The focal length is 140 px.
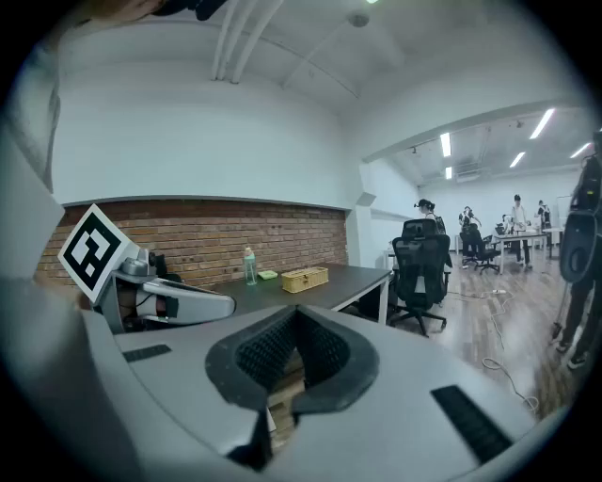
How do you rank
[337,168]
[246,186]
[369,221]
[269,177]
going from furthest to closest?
1. [369,221]
2. [337,168]
3. [269,177]
4. [246,186]

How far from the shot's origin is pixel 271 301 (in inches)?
27.51

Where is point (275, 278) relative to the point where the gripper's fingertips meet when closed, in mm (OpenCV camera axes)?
(-198, 294, 1048)

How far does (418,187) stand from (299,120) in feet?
18.18

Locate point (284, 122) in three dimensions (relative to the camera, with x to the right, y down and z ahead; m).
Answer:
(-0.170, -1.286, 1.354)

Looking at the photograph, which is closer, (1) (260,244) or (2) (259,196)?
(2) (259,196)

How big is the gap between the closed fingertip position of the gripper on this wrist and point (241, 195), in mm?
1137

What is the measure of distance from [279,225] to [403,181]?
4392 mm

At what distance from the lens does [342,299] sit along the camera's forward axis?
67.0 centimetres

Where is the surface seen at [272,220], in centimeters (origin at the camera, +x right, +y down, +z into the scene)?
(-26.6, -15.5, 136.5)

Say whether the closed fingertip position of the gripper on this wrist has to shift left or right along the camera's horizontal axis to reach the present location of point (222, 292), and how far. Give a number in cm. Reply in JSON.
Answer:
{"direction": "left", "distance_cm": 49.8}

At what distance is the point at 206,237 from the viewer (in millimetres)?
1022

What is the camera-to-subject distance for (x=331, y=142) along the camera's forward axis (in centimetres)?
178.6

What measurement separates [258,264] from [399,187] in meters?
4.01

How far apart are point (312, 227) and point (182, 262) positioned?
1326mm

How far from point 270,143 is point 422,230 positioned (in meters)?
1.61

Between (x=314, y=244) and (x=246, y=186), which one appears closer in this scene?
(x=246, y=186)

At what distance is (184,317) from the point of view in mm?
105

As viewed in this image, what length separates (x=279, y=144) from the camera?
1302mm

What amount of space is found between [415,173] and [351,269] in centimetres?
494.4

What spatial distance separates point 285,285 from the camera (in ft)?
2.79

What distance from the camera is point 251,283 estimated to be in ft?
3.29

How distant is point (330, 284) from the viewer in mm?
901

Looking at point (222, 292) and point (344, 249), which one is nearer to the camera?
point (222, 292)

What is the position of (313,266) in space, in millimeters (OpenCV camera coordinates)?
(156, 336, 1555)

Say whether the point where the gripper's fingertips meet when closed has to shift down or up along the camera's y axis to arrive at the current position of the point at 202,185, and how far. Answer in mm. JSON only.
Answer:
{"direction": "up", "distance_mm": 428}

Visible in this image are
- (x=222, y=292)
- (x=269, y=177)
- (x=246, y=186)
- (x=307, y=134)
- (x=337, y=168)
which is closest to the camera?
(x=222, y=292)
